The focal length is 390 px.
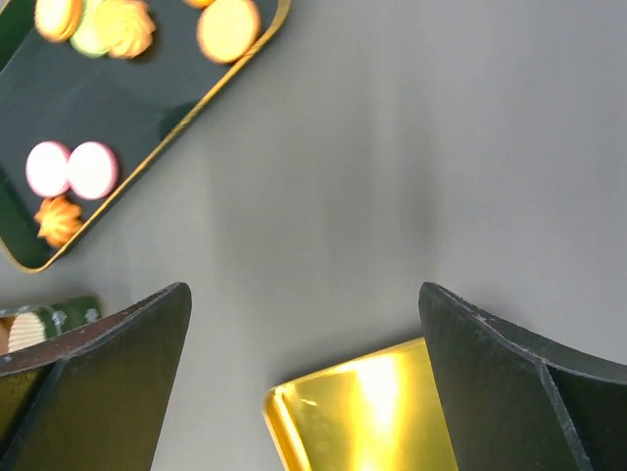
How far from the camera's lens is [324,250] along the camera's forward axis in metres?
0.266

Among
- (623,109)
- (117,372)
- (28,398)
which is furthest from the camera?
(623,109)

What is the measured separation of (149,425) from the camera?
0.111 metres

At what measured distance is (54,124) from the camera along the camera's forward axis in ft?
1.062

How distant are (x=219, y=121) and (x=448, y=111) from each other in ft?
0.521

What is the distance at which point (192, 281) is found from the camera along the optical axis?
300mm

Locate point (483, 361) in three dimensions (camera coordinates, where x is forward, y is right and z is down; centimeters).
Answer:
(9.4, 4.2, 3.0)

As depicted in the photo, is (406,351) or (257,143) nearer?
(406,351)

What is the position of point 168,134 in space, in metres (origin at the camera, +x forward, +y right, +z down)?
(0.292, -0.111, -0.079)

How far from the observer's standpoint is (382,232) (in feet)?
0.833

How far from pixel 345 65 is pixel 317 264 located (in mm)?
134

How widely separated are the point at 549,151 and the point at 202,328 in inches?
10.52

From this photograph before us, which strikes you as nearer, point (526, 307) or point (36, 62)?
point (526, 307)

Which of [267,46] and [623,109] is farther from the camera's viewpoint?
[267,46]

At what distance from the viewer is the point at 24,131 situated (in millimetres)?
334

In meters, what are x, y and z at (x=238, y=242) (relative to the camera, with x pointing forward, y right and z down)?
(0.285, -0.055, 0.003)

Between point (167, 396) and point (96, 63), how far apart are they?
11.58 inches

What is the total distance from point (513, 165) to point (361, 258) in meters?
0.109

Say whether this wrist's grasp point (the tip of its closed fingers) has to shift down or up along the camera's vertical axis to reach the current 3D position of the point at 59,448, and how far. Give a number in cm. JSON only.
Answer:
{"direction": "down", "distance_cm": 1.9}

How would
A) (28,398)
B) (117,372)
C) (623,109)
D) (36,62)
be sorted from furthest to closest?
(36,62), (623,109), (117,372), (28,398)

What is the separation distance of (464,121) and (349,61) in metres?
0.084

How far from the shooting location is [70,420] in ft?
0.244

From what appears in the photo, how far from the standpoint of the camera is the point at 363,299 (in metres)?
0.261

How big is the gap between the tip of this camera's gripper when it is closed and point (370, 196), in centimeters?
12.3

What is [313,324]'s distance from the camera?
0.273m

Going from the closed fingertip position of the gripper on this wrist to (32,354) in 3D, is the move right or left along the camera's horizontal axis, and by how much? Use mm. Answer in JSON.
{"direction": "left", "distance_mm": 54}

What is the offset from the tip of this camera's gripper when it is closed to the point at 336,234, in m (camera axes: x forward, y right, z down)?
(0.114, 0.019, -0.023)
